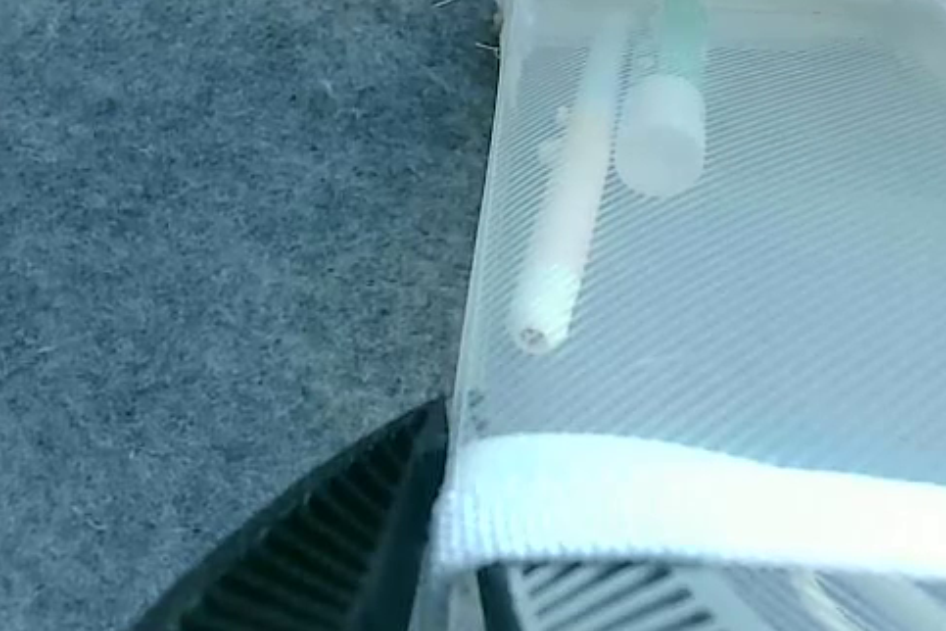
**I'd like to know the width of the capped tube. (in mm) Roughly is fine.**
22 mm

